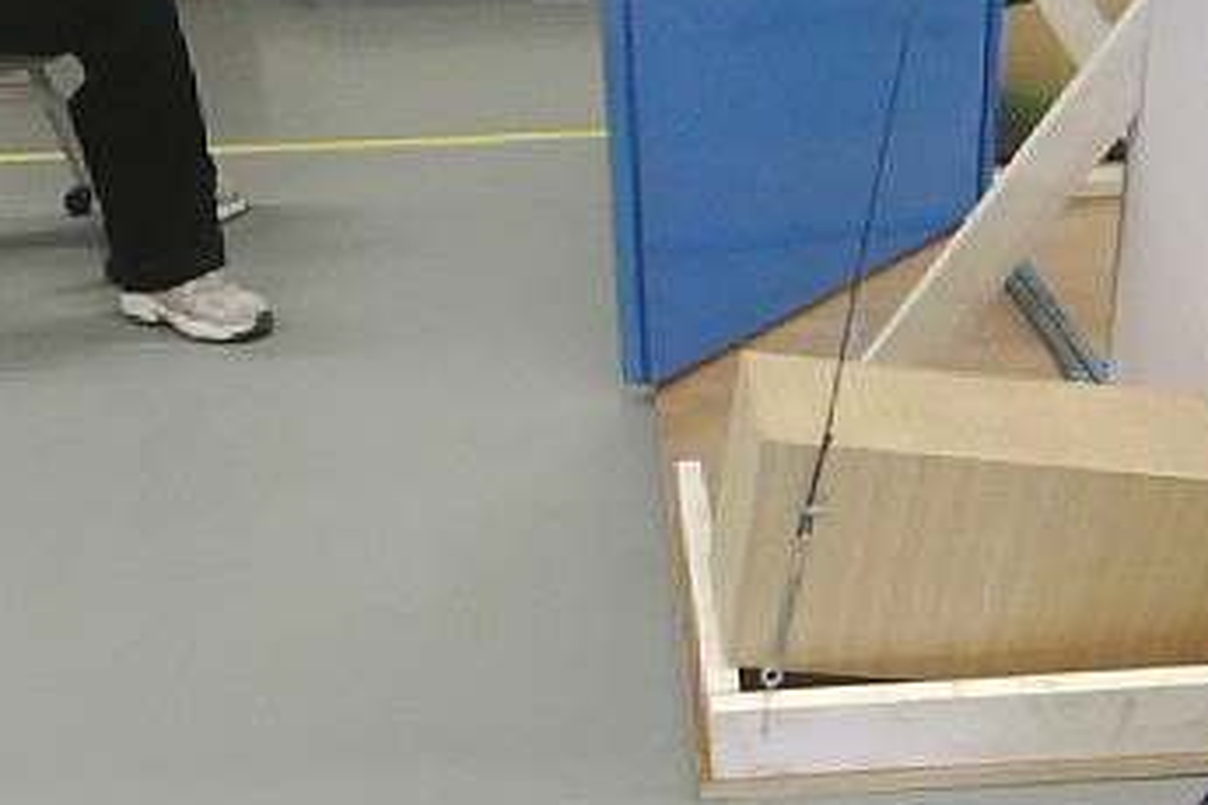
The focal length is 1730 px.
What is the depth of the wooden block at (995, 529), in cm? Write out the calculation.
Physical size ≈ 28.9 cm
Endpoints: (983, 674), (1009, 381)
Apparent size = √((1009 - 983)² + (674 - 381)²) = 294 px
Distance from the camera = focal length · physical size / apparent size = 1730 · 28.9 / 294 = 170.1 cm
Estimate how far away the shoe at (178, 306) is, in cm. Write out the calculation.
Physical size ≈ 24.3 cm
Endpoints: (120, 306), (267, 306)
Apparent size = 267 - 120 = 147 px
Distance from the camera = focal length · physical size / apparent size = 1730 · 24.3 / 147 = 286.0 cm
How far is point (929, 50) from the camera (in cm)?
268.9
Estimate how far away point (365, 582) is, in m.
2.026
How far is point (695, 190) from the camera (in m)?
2.377
